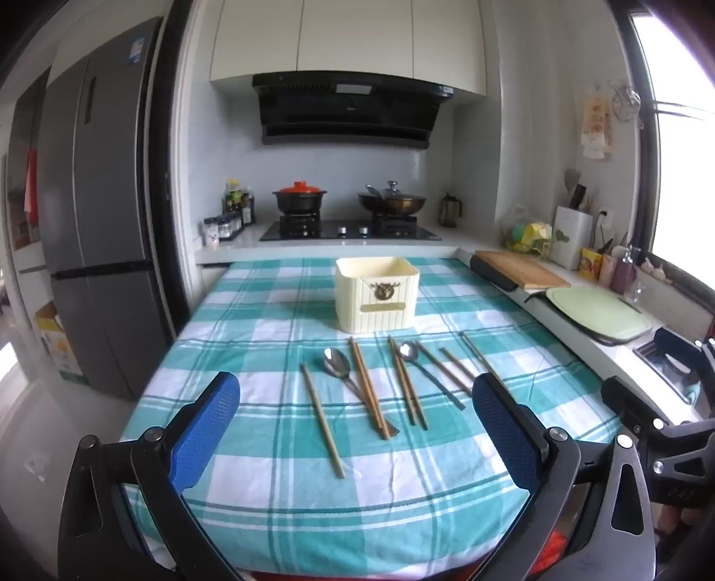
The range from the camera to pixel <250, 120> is 120.8 cm.
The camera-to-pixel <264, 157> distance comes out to 131.1 cm.
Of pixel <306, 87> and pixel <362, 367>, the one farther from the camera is pixel <306, 87>.
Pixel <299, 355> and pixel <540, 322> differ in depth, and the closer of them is pixel <299, 355>.
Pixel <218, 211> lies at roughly 117.8 cm from the camera.
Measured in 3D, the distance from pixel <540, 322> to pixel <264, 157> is 146.2 cm.
